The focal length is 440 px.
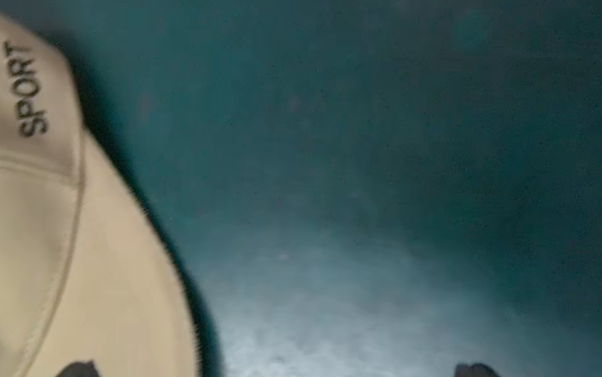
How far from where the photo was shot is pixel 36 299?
18.5 cm

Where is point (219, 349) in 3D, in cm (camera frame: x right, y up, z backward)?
(-3.5, -6.2, -19.1)

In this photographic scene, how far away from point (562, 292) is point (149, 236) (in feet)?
0.501

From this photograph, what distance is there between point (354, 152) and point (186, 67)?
0.084 meters

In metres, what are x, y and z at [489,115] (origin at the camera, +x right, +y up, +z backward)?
(0.064, 0.024, -0.155)

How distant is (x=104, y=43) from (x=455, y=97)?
164 mm

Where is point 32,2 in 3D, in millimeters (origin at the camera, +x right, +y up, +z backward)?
(-148, 96, -222)

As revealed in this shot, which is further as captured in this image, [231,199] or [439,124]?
[231,199]

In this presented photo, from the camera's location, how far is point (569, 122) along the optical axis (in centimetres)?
14.8

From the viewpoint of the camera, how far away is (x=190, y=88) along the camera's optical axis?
0.192m

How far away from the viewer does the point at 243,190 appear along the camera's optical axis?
0.607 ft

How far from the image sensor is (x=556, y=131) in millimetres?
150

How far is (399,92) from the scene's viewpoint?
6.47 inches

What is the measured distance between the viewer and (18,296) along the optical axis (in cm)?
18.2

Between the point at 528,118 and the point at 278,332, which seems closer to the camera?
the point at 528,118

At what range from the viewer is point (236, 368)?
0.188 meters

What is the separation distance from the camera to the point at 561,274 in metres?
0.151

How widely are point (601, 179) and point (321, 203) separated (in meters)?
0.090

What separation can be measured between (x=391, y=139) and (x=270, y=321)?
8.3 centimetres

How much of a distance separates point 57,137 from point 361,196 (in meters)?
0.130

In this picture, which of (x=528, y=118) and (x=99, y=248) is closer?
(x=528, y=118)
